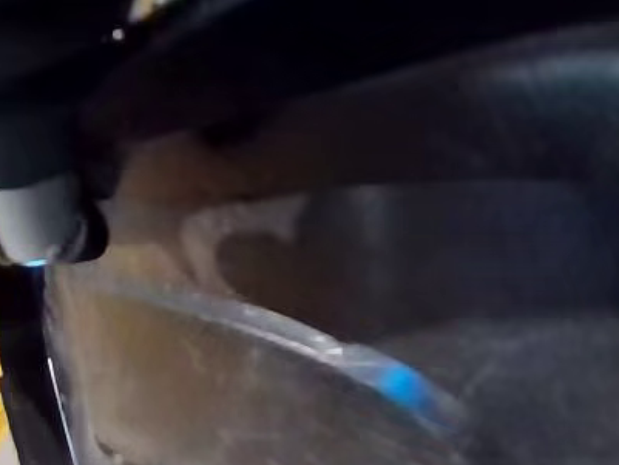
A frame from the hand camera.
Checking: how far is the spot at (144, 394) from my camera right now, in centimeters?
=> 24.6
How far back from the lens is the spot at (144, 411), in centimeters?
=> 25.1
please estimate depth for the spot at (147, 436)
(Unit: centimeters)
=> 25.4
i need the depth for the spot at (507, 368)
(Unit: centimeters)
=> 22.3
Between the spot at (147, 436) and the spot at (144, 394), what's the distance, in centimeters?
=> 2.6
